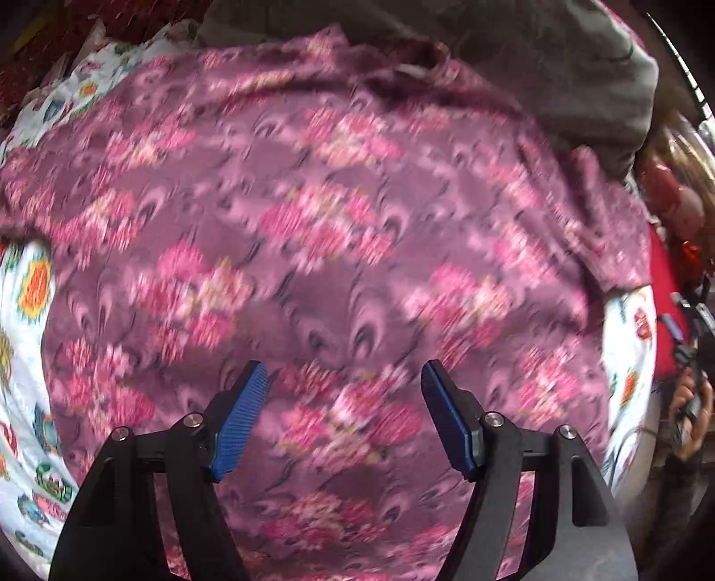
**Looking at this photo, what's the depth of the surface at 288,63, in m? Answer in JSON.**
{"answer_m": 0.166}

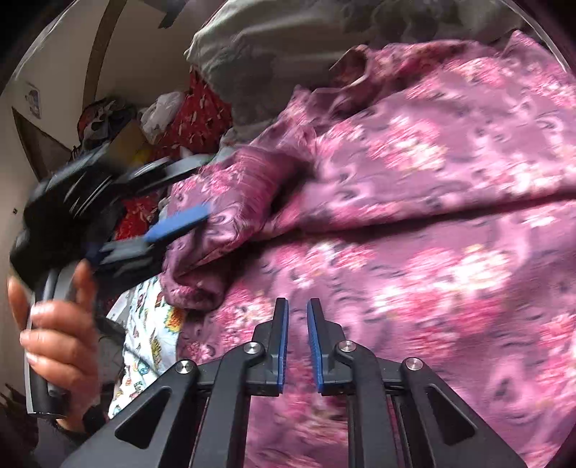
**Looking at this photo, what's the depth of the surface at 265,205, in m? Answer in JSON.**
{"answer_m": 0.175}

